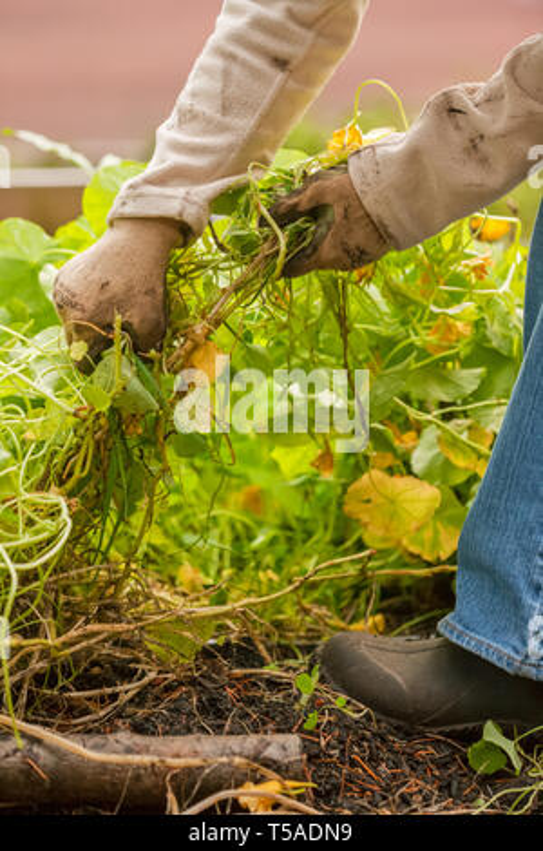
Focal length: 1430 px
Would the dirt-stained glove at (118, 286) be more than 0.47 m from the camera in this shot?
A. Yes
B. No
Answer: A
